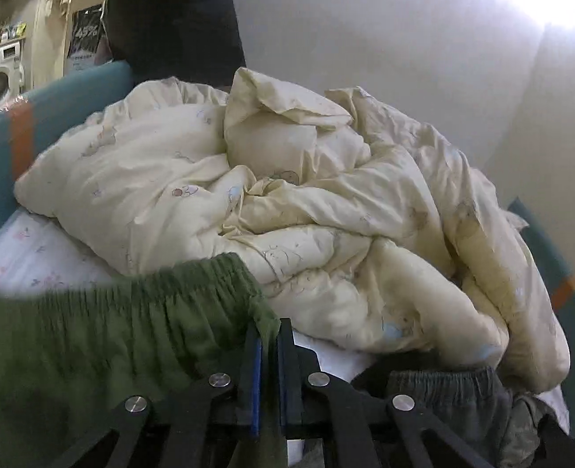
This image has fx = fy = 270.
the surface at <233, 114> range from camera = 397 millimeters
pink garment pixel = Not visible
